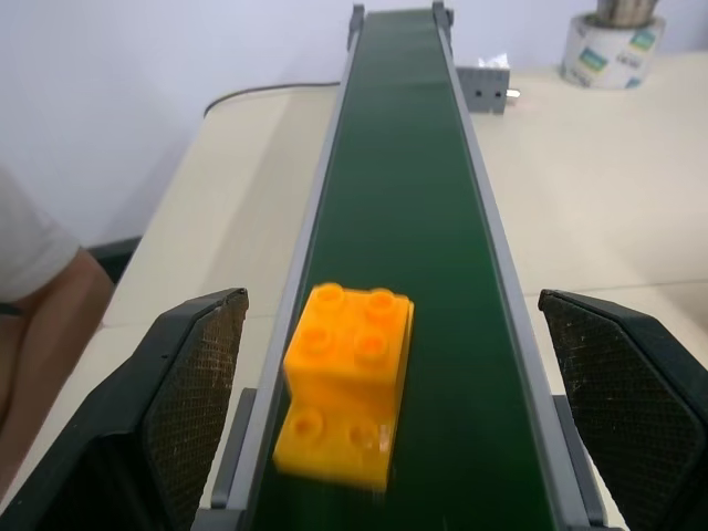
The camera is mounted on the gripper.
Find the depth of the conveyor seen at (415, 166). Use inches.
9.0

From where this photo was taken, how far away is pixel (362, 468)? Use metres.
0.107

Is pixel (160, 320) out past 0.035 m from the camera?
Yes

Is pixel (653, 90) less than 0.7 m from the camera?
Yes

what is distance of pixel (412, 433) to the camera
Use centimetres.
11.6

